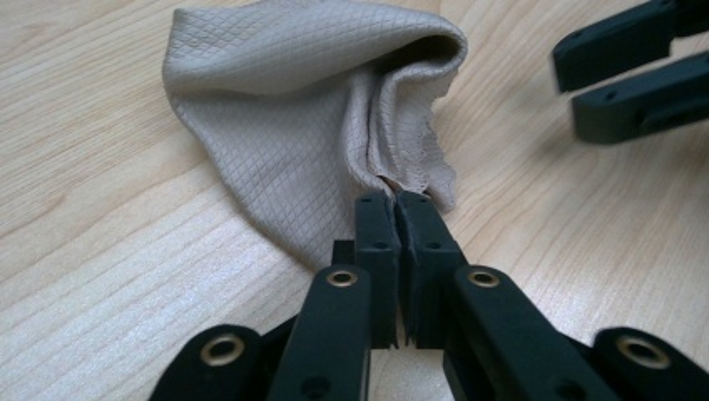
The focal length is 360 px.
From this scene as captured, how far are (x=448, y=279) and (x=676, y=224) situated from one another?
14.9 cm

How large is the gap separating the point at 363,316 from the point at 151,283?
0.091 metres

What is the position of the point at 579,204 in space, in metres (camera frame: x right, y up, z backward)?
(0.098, -0.002, -0.157)

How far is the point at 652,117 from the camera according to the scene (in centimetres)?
11.9

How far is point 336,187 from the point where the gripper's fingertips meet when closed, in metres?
0.019

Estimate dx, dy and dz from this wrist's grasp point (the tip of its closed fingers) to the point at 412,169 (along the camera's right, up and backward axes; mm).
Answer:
(10, 18, -12)

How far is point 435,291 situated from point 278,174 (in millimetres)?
67

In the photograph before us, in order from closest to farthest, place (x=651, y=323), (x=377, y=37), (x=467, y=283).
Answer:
(x=467, y=283) < (x=377, y=37) < (x=651, y=323)

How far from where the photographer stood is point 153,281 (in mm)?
120

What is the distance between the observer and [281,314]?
0.119 m

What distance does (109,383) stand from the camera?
0.104 metres

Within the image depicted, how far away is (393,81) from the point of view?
4.44 inches

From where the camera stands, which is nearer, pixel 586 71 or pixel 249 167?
pixel 249 167

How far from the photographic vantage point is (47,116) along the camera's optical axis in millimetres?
147

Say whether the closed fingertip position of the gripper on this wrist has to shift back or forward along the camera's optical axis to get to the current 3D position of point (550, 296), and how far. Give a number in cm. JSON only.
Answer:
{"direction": "forward", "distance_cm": 2.1}

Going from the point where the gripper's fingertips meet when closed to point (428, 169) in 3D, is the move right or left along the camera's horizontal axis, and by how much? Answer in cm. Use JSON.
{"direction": "right", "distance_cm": 1.8}

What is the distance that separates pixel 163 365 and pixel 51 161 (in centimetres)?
9.1

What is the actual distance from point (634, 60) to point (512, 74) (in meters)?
0.058

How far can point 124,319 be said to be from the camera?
0.371ft

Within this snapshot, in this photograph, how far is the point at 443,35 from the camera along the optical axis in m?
0.109

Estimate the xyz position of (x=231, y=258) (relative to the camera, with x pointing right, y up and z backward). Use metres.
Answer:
(-0.043, -0.020, -0.126)

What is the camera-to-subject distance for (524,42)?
8.26 inches

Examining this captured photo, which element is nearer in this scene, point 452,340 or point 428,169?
point 452,340

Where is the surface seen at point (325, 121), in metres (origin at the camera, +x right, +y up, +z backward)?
(-0.010, 0.027, -0.122)

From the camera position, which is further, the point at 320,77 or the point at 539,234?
the point at 539,234

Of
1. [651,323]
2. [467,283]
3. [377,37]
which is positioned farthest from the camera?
[651,323]

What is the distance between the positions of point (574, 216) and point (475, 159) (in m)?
0.047
